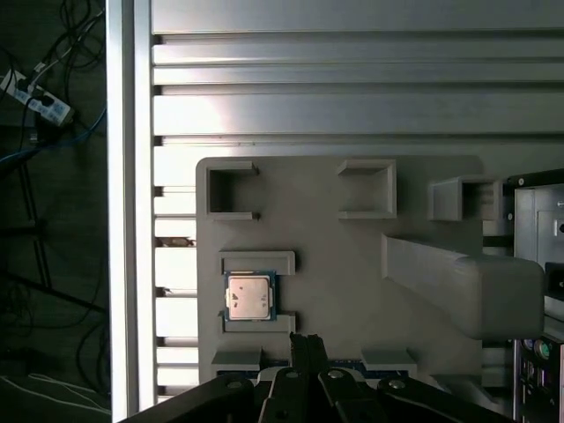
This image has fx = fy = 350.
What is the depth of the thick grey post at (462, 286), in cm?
14.0
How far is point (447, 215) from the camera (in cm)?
23.9
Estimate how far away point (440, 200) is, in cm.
24.9
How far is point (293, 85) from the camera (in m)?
0.27
